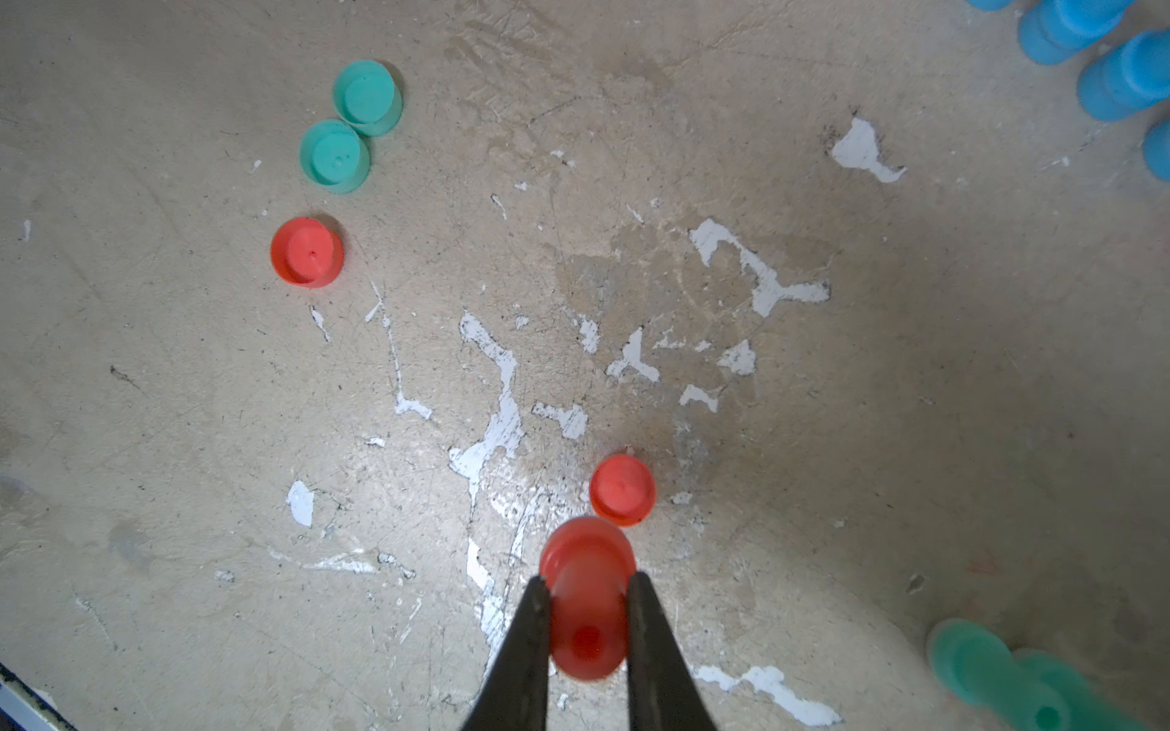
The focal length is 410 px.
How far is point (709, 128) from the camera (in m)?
0.175
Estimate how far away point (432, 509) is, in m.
0.172
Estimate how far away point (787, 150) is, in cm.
17.5
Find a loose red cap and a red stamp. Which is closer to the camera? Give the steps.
Loose red cap: at (623, 487), depth ≈ 16.8 cm
Red stamp: at (586, 552), depth ≈ 10.1 cm
Comparison: 10.1 < 16.8
Closer: red stamp
